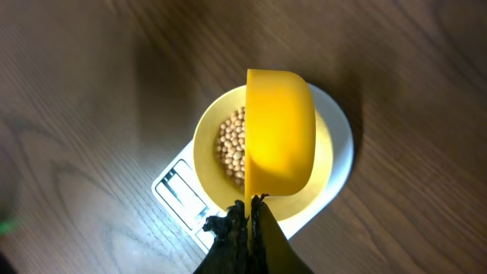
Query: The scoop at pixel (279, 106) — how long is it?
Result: Somewhere around 5.7 cm.
